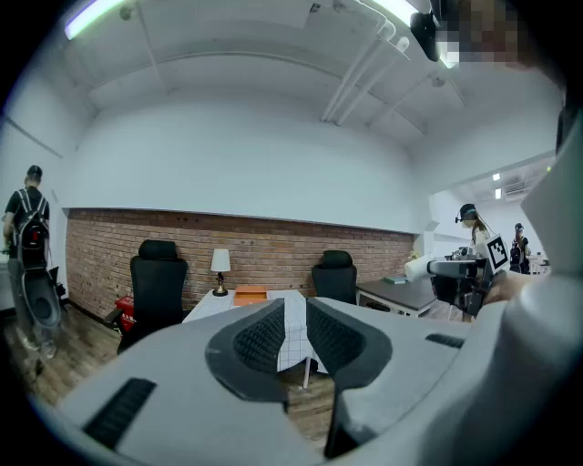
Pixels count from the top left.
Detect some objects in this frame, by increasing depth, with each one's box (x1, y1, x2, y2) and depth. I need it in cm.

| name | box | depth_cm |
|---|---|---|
| gray desk | [356, 279, 436, 317] | 90.0 |
| orange box | [233, 286, 267, 306] | 100.0 |
| white table lamp | [210, 248, 230, 297] | 100.7 |
| black office chair | [312, 250, 357, 304] | 130.3 |

